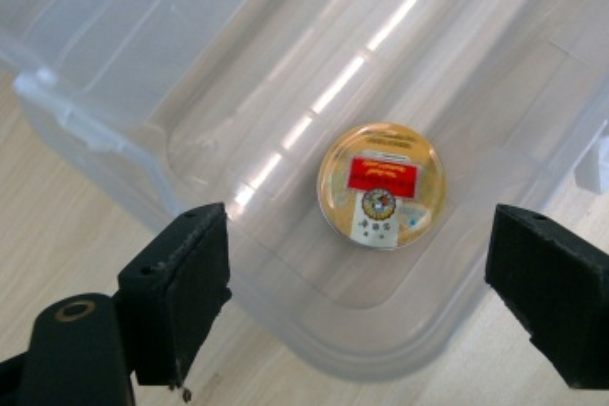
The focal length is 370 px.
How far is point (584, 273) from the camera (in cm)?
7.0
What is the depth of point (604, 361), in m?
0.069
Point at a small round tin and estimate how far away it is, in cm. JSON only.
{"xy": [383, 185], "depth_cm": 20.1}
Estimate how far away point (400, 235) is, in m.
0.200
